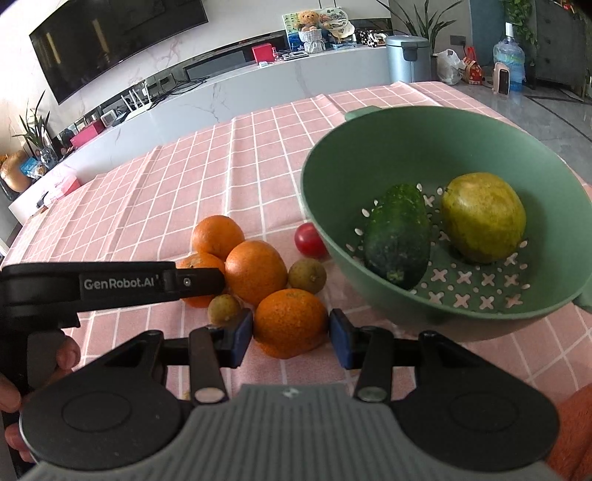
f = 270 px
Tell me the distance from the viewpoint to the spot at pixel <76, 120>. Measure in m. As far as I can tell, the spot at pixel <76, 120> is 1.472m from the camera.
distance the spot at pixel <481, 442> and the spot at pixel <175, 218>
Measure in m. As the crow flies, the spot at pixel <481, 442> to the spot at pixel <175, 218> is 0.332m.
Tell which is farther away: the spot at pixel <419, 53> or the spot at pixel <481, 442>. Of the spot at pixel <419, 53> and the spot at pixel <481, 442>, the one sitting further away is the spot at pixel <419, 53>.
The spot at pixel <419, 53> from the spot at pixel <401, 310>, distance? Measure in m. The real-world distance between the spot at pixel <419, 53> and the spot at pixel <401, 310> is approximately 1.516m.
